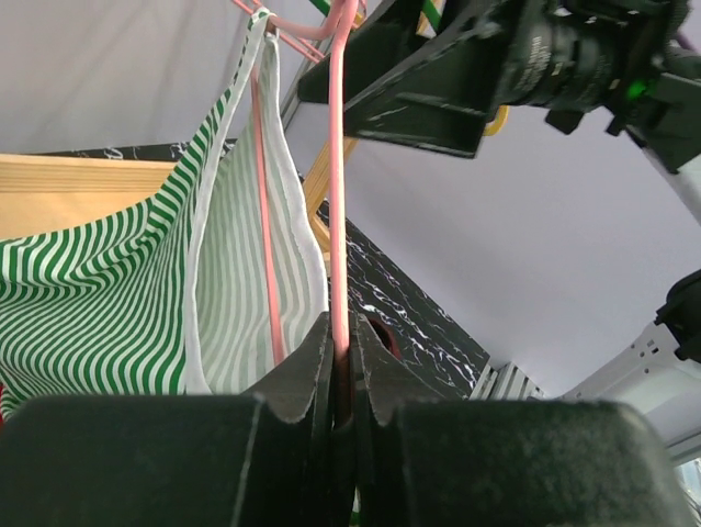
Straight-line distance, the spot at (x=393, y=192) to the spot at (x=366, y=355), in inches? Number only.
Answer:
32.6
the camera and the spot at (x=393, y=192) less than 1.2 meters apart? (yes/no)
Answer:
Yes.
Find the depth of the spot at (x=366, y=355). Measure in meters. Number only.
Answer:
0.102
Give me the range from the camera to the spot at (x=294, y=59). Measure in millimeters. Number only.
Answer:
877
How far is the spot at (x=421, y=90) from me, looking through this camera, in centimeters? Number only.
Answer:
22.2
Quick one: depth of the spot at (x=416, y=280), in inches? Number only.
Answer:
36.7
